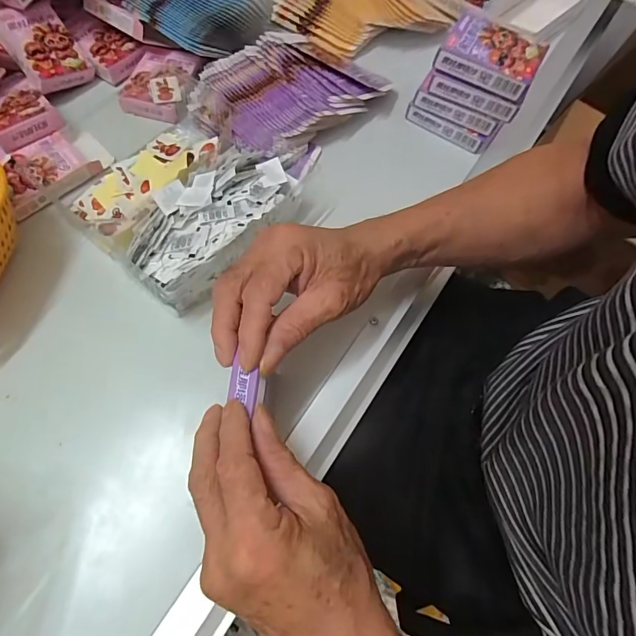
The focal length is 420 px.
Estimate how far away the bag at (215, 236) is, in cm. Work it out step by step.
Edges: (148, 290), (306, 146)
Actual span ≈ 19.7 cm
Span in pixels = √((306 − 148)² + (290 − 146)²) = 214 px
Distance from the camera = focal length × actual span / span in pixels = 420 × 19.7 / 214 = 38.7 cm
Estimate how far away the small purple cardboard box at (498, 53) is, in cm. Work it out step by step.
Edges: (446, 36), (535, 74)
Actual span ≈ 9.4 cm
Span in pixels = √((535 − 446)² + (74 − 36)²) = 97 px
Distance from the camera = focal length × actual span / span in pixels = 420 × 9.4 / 97 = 40.7 cm
